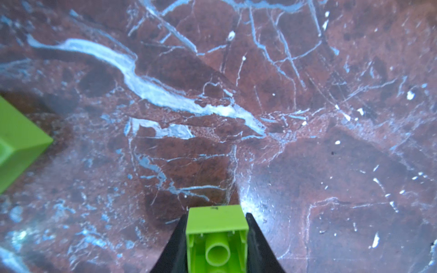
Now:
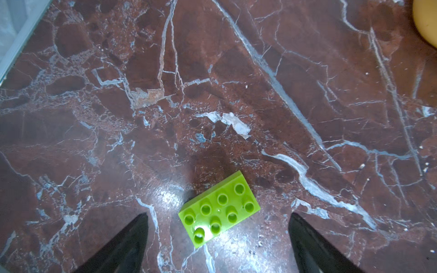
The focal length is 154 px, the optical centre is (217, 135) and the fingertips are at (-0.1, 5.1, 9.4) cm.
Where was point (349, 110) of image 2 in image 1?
out of view
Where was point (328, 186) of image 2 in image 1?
[181, 84]
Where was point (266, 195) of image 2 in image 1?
[72, 125]
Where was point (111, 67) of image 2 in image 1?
out of view
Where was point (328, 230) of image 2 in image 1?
[196, 154]
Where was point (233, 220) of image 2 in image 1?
out of view
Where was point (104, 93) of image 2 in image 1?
out of view
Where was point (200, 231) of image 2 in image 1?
out of view
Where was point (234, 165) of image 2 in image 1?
out of view
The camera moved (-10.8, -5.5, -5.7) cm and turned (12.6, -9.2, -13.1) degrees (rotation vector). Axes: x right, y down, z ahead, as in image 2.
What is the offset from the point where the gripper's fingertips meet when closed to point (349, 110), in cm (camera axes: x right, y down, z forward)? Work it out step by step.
In image 1: out of view, so can't triangulate
Depth by eye ≈ 14.9 cm
Right of the camera ≈ 12.9 cm
Down from the camera ≈ -2.3 cm
Offset = (right, down, depth) - fingertips = (12.9, -2.3, 14.9) - (-0.1, 5.1, 9.4) = (13.0, -7.4, 5.5) cm
Is that point where the fingertips would close? no
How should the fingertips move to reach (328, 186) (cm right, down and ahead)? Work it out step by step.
In image 1: (181, 84)
Lens distortion: small
With the camera's turn undone = (181, 84) rotated by (-12.6, 9.2, 13.1) degrees = (215, 116)
Parallax in x = 215 - 328 = -113 px
Pixels from centre = 215 - 217 = -2 px
Depth = (focal length * move right - pixels from centre * move ahead) / parallax = (154 * (-10.8) - (-2) * (-5.7)) / (-113) = (-1663.2 - 11.4) / (-113) = -1674.6 / (-113) = 14.8 cm
Right of the camera ≈ 10.7 cm
Down from the camera ≈ 4.6 cm
Offset = (right, down, depth) - fingertips = (10.7, 4.6, 14.8) - (-0.1, 5.1, 9.4) = (10.8, -0.5, 5.4) cm
Is that point where the fingertips would close? no
